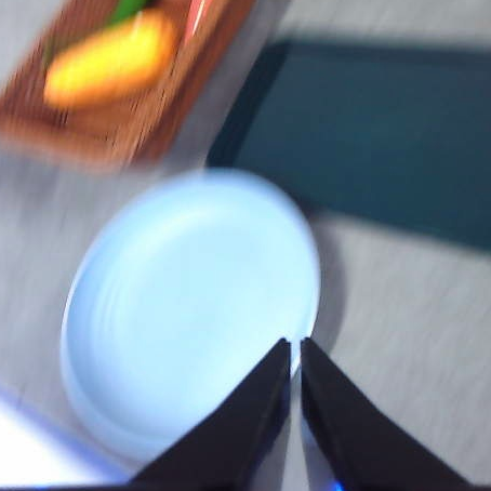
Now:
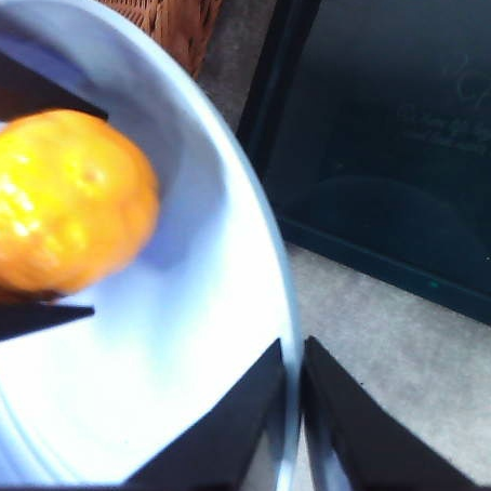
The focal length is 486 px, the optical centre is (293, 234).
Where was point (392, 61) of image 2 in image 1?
[316, 103]
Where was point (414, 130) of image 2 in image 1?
[327, 135]
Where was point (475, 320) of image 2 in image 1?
[355, 230]
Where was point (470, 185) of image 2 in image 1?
[356, 161]
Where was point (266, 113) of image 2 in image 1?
[237, 127]
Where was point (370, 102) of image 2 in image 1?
[303, 122]
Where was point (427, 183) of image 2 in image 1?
[333, 161]
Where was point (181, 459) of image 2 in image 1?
on the gripper
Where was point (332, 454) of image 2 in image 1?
on the gripper
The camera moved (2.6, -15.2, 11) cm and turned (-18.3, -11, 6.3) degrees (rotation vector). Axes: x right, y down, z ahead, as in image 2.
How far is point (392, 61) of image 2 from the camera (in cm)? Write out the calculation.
In image 1: (316, 103)
Lens distortion: small
With the camera's turn undone = (316, 103) rotated by (18.3, 11, -6.3) degrees = (396, -101)
Shift in y = -101 - 61 = -162 px
Pixels from centre = -101 - 234 = -335 px
Depth = (focal length × move down - pixels from centre × move ahead) / shift = (486 × (-15.2) - (-335) × 11) / (-162) = (-7387.2 - (-3685)) / (-162) = -3702.2 / (-162) = 22.9 cm
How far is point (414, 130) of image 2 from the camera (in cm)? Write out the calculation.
In image 1: (327, 135)
Lens distortion: small
With the camera's turn undone = (327, 135) rotated by (18.3, 11, -6.3) degrees = (412, -61)
Shift in y = -61 - 130 = -191 px
Pixels from centre = -61 - 234 = -295 px
Depth = (focal length × move down - pixels from centre × move ahead) / shift = (486 × (-15.2) - (-295) × 11) / (-191) = (-7387.2 - (-3245)) / (-191) = -4142.2 / (-191) = 21.7 cm
